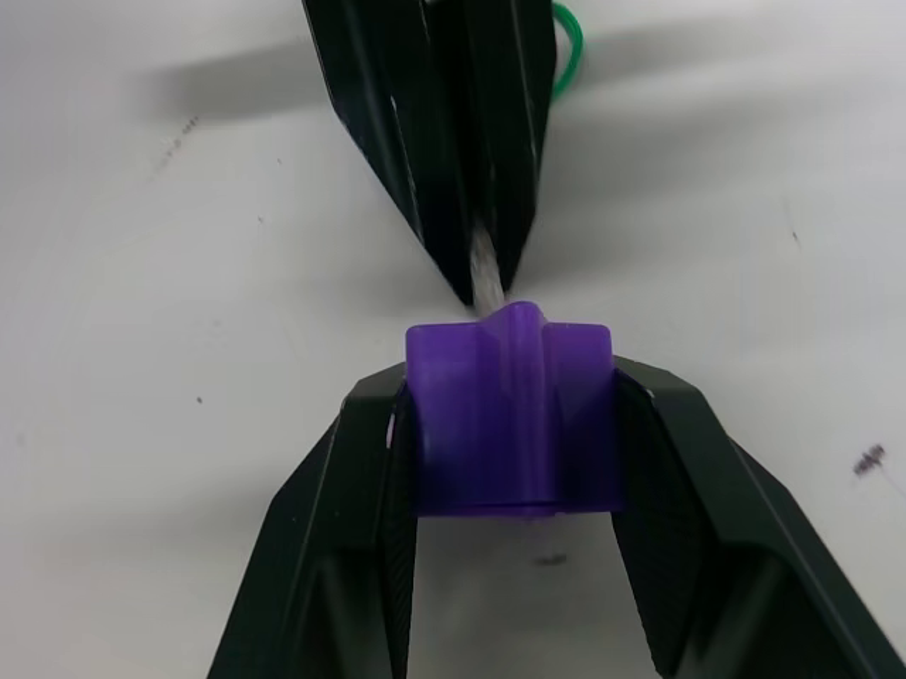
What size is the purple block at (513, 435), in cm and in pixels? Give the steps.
Real size: about 2.9 cm
Edges: (508, 305), (517, 515)
Apparent size = sqrt((517 - 508)^2 + (515 - 305)^2) = 210 px
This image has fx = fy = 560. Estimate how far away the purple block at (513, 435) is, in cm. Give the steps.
Distance = focal length * real size / apparent size = 560 * 2.9 / 210 = 7.7 cm
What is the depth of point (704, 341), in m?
0.106
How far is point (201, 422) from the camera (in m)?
0.103
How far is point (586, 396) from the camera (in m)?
0.081
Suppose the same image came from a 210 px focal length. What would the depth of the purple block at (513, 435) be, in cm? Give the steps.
Distance = focal length * real size / apparent size = 210 * 2.9 / 210 = 2.9 cm
